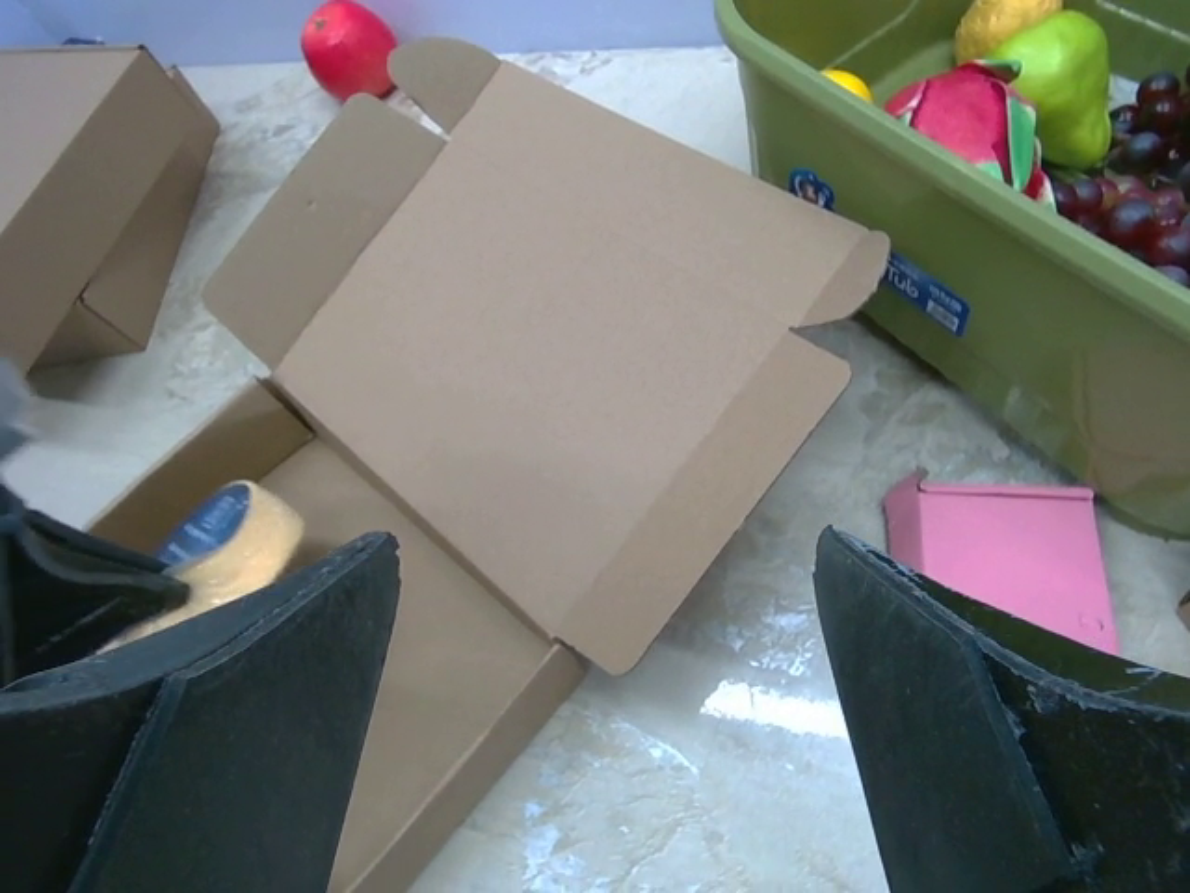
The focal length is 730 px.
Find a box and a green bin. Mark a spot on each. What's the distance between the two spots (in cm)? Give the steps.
Box: pixel (108, 134), depth ~ 51.0 cm
Green bin: pixel (1064, 335), depth ~ 29.1 cm
Gap across the image ~ 56.6 cm
Depth gap = 51.0 - 29.1 = 21.9 cm
Distance = sqrt(gap across the image**2 + depth gap**2) = sqrt(56.6**2 + 21.9**2) = 60.7 cm
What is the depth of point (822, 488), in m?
0.405
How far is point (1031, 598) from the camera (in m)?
0.334
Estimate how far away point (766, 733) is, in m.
0.355
